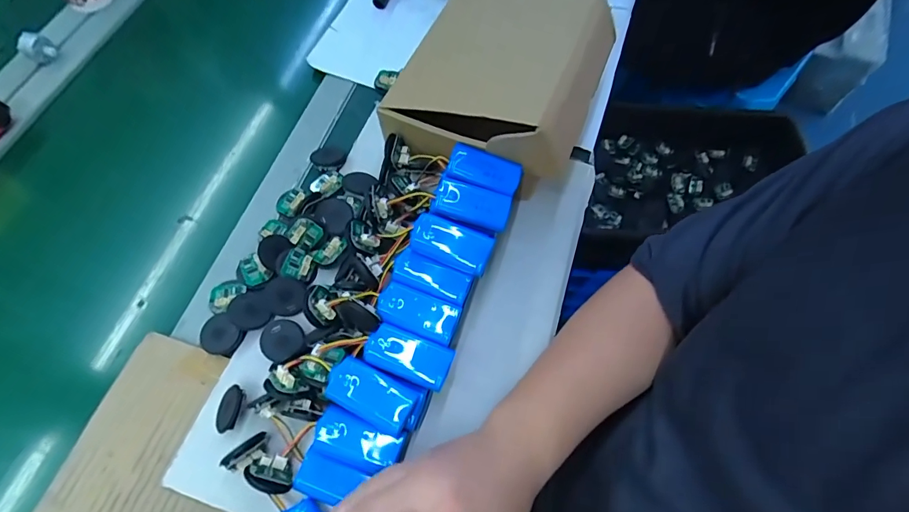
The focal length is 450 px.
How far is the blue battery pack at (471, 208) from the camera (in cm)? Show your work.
Endpoints: (434, 192), (509, 215)
Physical span ≈ 7.1 cm
Span in the image = √((509 − 434)² + (215 − 192)²) = 78 px
Depth = focal length × physical span / span in the image = 450 × 7.1 / 78 = 41.0 cm
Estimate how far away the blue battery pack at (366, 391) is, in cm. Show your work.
Endpoints: (329, 373), (411, 417)
Physical span ≈ 7.3 cm
Span in the image = √((411 − 329)² + (417 − 373)²) = 93 px
Depth = focal length × physical span / span in the image = 450 × 7.3 / 93 = 35.3 cm
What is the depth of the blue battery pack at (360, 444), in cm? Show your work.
Endpoints: (315, 425), (401, 458)
Physical span ≈ 7.2 cm
Span in the image = √((401 − 315)² + (458 − 425)²) = 92 px
Depth = focal length × physical span / span in the image = 450 × 7.2 / 92 = 35.2 cm
